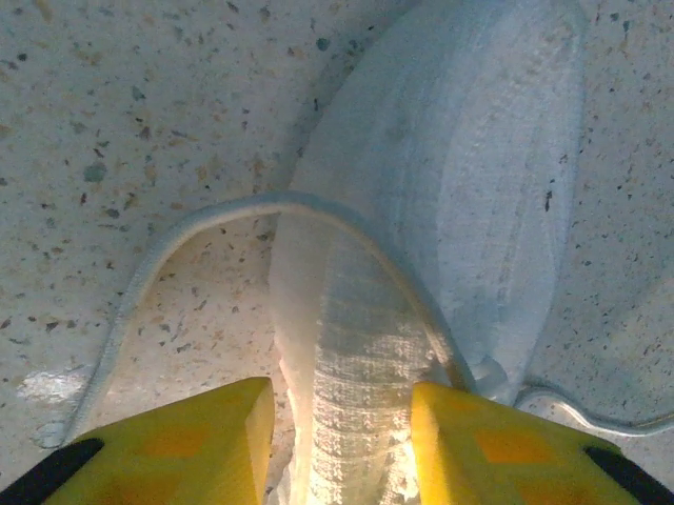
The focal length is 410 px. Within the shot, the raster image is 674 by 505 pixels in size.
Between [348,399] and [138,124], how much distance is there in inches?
3.07

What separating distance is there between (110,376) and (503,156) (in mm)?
117

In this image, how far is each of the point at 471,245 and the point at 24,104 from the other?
0.10 metres

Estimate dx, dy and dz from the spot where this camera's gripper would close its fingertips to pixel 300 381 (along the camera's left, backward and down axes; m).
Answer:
(0.010, -0.003, -0.004)

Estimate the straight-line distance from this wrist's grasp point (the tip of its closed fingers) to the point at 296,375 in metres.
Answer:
0.01

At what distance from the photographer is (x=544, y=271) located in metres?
0.12

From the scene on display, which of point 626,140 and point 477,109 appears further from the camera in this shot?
point 626,140

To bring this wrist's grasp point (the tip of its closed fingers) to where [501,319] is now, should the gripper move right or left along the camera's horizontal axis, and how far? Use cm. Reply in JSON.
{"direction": "right", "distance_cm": 4.4}

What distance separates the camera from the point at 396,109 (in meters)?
0.09

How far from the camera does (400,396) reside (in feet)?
0.29

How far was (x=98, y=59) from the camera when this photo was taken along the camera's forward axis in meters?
0.09

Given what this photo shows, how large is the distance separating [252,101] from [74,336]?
74mm

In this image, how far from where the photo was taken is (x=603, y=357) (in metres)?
0.20

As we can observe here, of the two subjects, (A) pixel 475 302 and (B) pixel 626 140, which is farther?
(B) pixel 626 140

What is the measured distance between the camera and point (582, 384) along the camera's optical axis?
0.643 ft

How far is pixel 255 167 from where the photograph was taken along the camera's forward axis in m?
0.11

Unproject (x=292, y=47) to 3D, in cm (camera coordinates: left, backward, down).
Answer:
(1.1, -10.1, -5.0)

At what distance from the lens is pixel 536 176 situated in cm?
10.7

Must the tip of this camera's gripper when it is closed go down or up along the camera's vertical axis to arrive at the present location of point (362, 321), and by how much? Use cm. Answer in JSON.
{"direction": "up", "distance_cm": 1.9}

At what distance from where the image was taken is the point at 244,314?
11.8 cm

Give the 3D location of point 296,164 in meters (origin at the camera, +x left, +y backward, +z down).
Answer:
(0.011, -0.110, -0.023)

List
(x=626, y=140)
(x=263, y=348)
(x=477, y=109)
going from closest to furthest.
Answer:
(x=477, y=109)
(x=263, y=348)
(x=626, y=140)

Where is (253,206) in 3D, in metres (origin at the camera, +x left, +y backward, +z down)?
(0.022, -0.109, -0.012)

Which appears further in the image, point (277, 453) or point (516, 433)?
point (277, 453)

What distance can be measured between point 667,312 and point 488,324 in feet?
0.52

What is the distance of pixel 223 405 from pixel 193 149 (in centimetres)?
6.0

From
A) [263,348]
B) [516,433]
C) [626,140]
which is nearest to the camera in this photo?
[516,433]
